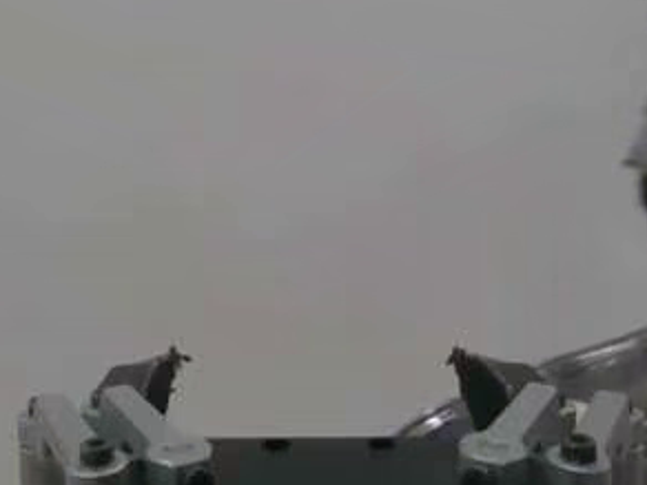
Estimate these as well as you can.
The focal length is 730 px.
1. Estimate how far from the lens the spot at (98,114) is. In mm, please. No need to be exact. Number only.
713
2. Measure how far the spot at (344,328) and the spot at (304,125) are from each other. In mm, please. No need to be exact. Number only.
217
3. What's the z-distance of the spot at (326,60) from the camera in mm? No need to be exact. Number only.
787
